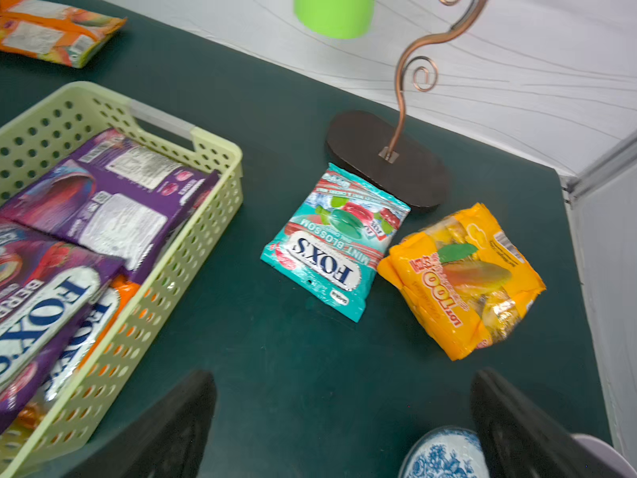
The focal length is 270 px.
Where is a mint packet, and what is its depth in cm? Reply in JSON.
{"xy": [336, 244], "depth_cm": 34.7}
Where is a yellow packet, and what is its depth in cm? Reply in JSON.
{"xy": [464, 281], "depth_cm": 32.1}
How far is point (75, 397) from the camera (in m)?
0.193
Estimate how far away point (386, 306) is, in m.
0.344
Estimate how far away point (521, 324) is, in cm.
36.8
